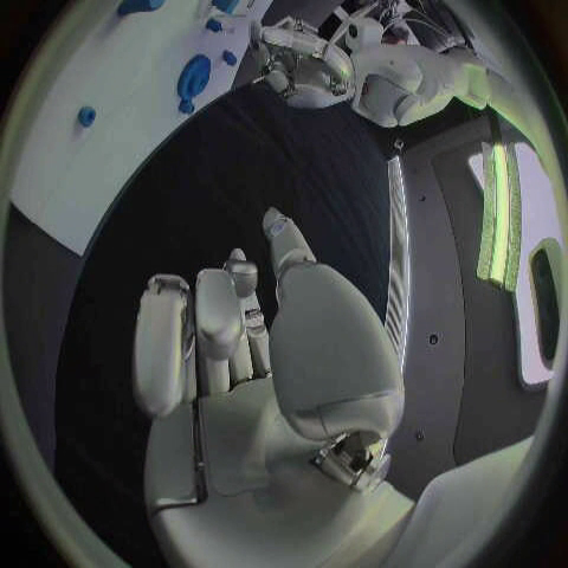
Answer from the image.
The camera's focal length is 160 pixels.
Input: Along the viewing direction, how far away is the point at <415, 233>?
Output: 1364 millimetres
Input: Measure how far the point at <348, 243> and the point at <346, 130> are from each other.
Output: 999 millimetres
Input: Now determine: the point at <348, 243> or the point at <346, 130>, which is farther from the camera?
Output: The point at <346, 130>
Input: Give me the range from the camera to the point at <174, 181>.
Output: 464 millimetres
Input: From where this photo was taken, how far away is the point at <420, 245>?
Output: 1300 millimetres
